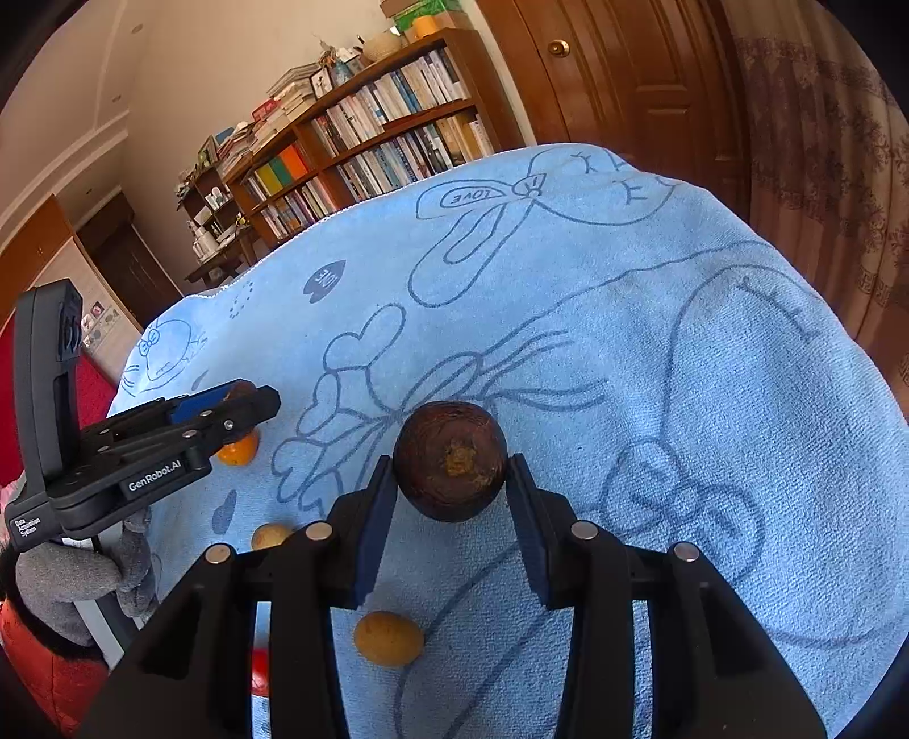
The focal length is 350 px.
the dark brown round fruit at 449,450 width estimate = 3.8 centimeters
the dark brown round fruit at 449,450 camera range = 11.3 centimeters
